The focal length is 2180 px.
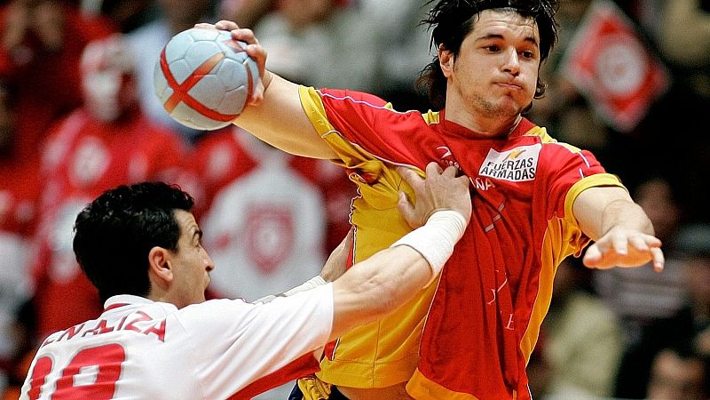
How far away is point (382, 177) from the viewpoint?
8.95 metres

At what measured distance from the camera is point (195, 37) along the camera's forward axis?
840 cm

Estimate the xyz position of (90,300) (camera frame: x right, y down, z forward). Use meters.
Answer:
(-2.24, 0.85, 18.44)

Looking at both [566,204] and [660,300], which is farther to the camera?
[660,300]

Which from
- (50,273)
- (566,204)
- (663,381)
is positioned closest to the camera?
(566,204)

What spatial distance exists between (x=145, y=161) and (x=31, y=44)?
116 inches

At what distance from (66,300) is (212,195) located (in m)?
1.58

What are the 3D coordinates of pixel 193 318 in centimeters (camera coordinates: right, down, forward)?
(-62, 46, 840)

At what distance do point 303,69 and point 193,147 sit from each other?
58.7 inches

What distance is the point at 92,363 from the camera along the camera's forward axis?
27.6ft

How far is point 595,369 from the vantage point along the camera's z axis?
54.8ft

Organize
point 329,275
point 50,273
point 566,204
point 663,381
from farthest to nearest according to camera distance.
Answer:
point 50,273
point 663,381
point 329,275
point 566,204

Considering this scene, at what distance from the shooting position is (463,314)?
852cm

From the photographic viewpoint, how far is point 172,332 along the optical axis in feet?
27.5

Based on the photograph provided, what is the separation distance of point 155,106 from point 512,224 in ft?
37.4

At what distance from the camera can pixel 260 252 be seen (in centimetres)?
1764

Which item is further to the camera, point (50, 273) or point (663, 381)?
point (50, 273)

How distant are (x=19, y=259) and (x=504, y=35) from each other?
11814 millimetres

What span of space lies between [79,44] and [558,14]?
5.30 m

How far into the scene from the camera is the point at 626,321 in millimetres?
16984

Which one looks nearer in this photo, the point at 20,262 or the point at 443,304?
the point at 443,304

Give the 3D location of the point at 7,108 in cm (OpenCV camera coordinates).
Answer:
(-330, -87, 2066)

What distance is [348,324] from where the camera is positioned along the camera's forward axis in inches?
326
